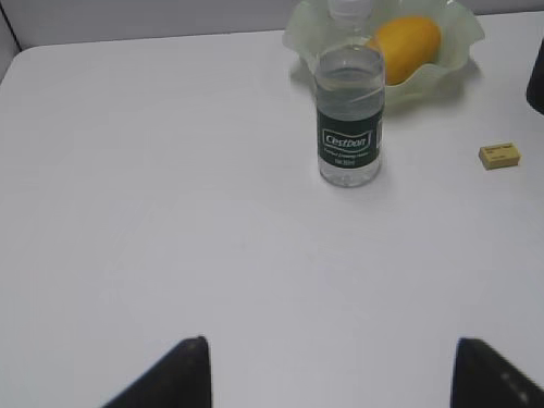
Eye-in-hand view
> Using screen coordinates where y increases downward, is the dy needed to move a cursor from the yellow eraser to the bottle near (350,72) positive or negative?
Negative
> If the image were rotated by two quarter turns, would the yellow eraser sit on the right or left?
Left
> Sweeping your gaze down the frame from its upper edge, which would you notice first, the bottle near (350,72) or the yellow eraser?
The bottle
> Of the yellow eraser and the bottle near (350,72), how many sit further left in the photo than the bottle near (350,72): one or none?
None
